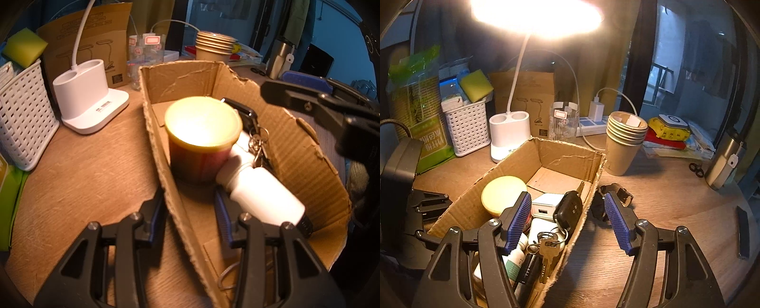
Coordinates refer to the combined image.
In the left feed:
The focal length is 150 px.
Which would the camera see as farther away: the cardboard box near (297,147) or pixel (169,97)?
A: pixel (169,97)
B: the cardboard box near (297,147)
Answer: A
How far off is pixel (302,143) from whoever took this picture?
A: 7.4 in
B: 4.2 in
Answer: B
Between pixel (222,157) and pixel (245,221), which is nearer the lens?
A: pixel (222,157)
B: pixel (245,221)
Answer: B
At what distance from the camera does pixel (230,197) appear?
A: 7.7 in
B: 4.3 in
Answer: B
